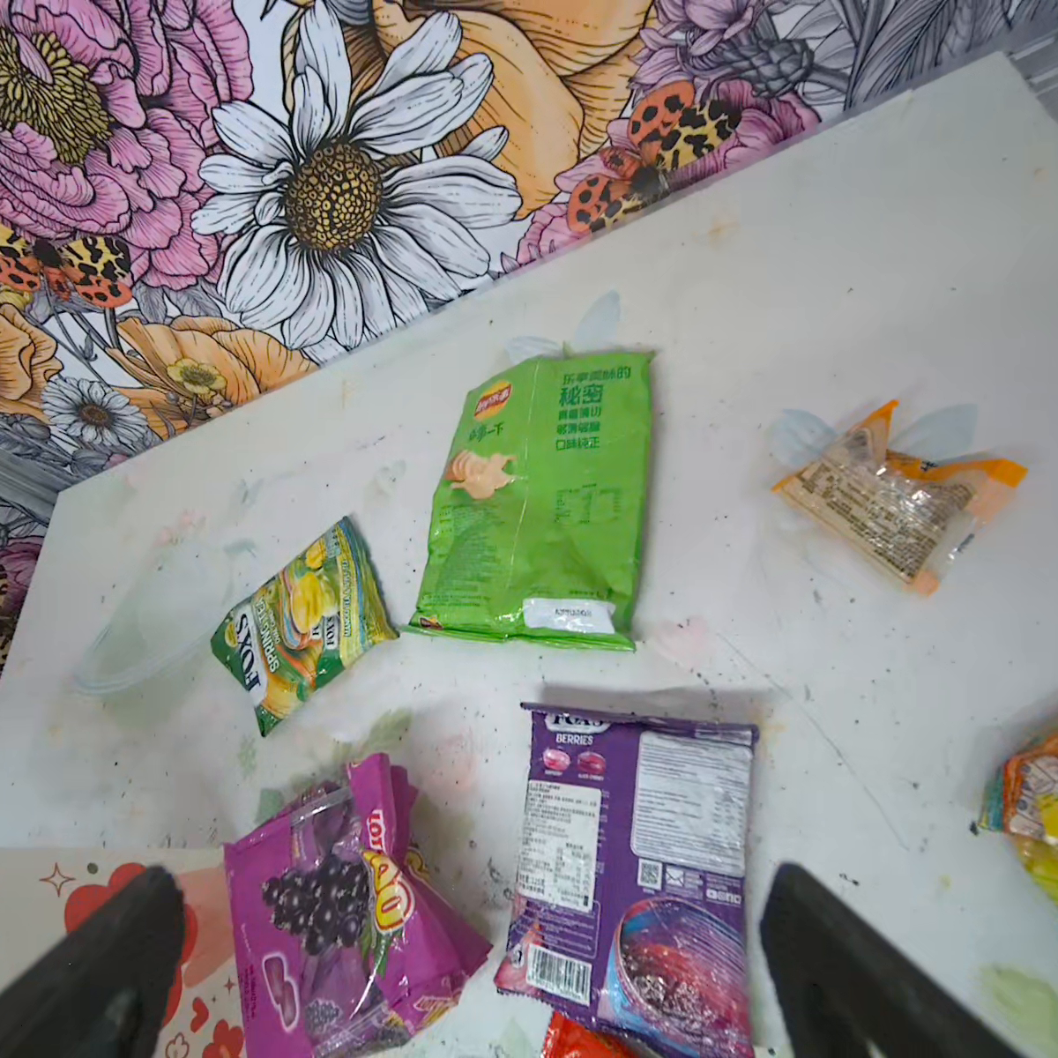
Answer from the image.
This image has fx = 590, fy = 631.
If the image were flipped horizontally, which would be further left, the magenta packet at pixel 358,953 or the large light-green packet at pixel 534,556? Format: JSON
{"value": "the large light-green packet"}
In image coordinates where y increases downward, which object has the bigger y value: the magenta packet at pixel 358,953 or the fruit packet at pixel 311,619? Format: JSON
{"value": "the magenta packet"}
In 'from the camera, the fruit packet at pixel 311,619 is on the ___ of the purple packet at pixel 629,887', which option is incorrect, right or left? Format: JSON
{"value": "right"}
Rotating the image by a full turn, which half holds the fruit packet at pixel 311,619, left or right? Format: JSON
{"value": "left"}
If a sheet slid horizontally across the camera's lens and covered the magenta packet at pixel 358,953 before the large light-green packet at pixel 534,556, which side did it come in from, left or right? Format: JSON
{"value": "left"}
